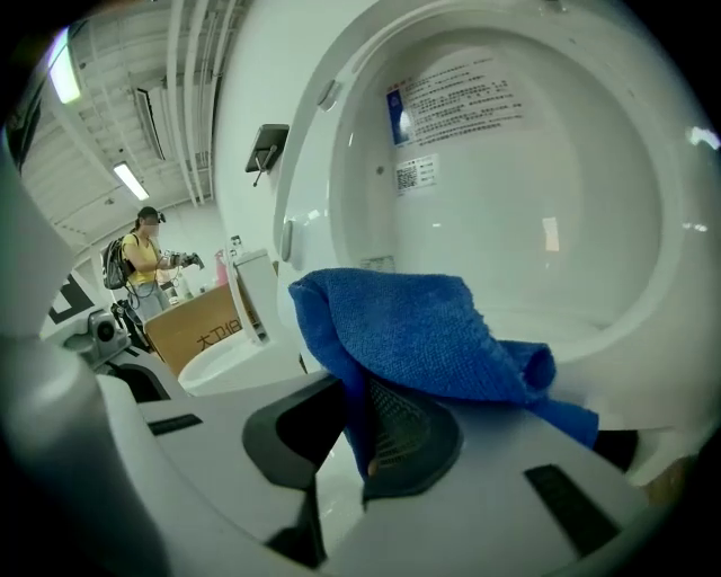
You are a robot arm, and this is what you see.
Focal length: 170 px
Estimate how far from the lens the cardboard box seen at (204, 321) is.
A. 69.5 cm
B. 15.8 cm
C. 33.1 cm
A.

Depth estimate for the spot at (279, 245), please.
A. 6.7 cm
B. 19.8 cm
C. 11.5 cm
B.

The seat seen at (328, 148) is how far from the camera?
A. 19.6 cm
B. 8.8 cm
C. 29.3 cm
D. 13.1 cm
D.

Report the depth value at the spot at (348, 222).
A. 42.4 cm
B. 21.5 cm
B.

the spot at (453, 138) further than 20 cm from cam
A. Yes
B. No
B.

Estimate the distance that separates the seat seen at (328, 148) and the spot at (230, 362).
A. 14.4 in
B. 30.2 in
B.

